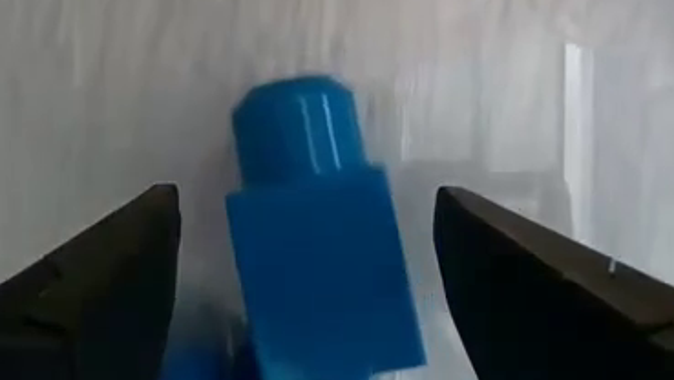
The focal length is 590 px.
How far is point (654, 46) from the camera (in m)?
0.137
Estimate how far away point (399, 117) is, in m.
0.144
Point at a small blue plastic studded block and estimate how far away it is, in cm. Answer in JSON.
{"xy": [311, 212], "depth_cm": 11.5}
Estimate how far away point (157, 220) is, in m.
0.087
